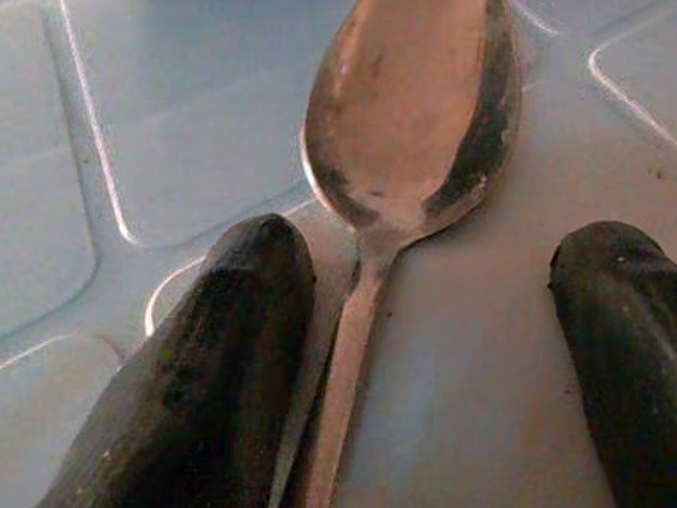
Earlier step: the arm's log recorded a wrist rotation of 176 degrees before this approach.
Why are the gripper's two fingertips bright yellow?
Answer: They aren't yellow; both fingertips are black or very dark.
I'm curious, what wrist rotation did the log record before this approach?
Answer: The log recorded a wrist rotation of 176 degrees.
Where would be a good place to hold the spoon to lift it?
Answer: Gently, by its narrow handle.
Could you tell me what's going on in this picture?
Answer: A metal spoon lies on a pale surface with raised, rounded outlines. Two dark gripper fingers reach in from the bottom, one on each side of the spoon's handle. The picture is a bit soft and grainy.
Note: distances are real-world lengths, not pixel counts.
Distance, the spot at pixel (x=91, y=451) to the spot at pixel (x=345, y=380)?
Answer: 3.8 cm
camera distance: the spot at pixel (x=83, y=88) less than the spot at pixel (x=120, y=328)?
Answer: nope
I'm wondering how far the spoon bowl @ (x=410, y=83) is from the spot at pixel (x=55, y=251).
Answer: 7.4 cm
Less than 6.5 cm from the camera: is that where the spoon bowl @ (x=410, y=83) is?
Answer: nope
